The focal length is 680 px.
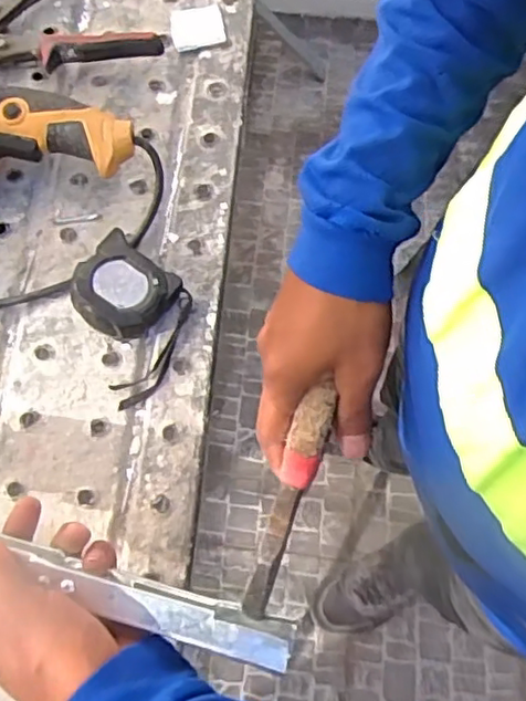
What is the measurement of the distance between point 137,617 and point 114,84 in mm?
438

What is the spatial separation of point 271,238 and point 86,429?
1.115 metres

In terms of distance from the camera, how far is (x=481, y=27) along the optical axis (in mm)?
317

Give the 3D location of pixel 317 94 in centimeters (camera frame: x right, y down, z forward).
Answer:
(13.4, -63.6, 168.1)

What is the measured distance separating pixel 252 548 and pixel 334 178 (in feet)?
3.560

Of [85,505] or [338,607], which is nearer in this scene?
[85,505]

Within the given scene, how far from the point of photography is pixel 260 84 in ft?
5.500

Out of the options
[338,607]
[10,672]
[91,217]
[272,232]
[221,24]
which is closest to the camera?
[10,672]

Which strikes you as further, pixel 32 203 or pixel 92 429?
pixel 32 203

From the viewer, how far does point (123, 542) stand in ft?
1.526

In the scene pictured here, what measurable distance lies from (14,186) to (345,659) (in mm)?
1081

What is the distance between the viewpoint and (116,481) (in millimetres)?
479

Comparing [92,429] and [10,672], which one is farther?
[92,429]

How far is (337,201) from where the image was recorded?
33.5 centimetres

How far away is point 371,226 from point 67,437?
0.275m

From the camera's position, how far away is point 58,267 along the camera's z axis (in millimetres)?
524

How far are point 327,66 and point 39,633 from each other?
166.0cm

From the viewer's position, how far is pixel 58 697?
307 millimetres

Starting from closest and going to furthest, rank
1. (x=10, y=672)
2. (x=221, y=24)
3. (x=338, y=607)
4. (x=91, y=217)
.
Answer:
1. (x=10, y=672)
2. (x=91, y=217)
3. (x=221, y=24)
4. (x=338, y=607)

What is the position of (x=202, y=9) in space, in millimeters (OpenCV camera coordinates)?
(-55, -310, 609)

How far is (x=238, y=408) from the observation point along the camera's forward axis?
4.649ft

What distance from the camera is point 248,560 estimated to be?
4.316ft

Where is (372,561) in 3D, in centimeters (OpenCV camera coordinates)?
(19.5, 37.6, 124.6)
